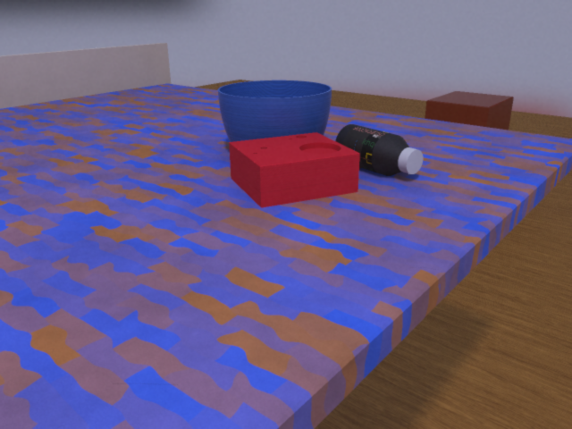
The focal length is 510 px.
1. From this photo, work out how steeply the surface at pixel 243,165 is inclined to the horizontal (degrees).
90 deg.
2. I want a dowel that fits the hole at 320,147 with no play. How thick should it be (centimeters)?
4.8 centimetres.
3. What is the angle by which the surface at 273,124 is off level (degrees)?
81 deg.
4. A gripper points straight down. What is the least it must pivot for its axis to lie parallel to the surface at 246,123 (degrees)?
9 deg.
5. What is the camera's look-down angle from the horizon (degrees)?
23 deg.
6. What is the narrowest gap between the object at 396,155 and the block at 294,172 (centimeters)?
2.4 centimetres.
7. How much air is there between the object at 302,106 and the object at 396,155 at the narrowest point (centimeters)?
2.9 centimetres.
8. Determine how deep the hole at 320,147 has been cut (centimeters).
0.7 centimetres.
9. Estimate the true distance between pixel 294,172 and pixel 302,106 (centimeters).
13.7 centimetres.
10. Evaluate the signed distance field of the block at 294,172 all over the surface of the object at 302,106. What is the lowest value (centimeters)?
0.9 centimetres.
